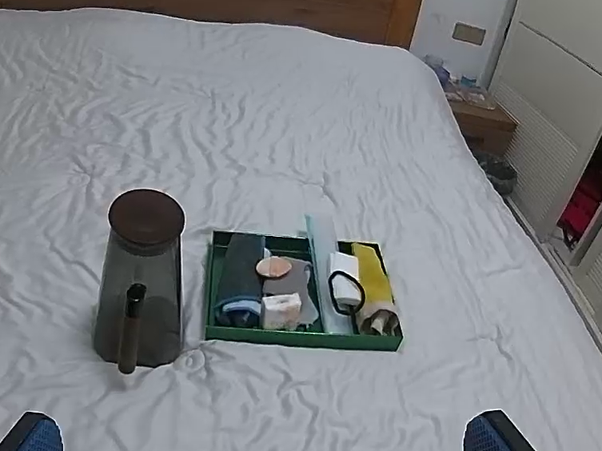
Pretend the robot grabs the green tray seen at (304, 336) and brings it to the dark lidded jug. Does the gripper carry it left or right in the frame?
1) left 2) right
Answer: 1) left
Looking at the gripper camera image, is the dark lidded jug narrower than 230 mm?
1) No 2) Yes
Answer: 2) Yes
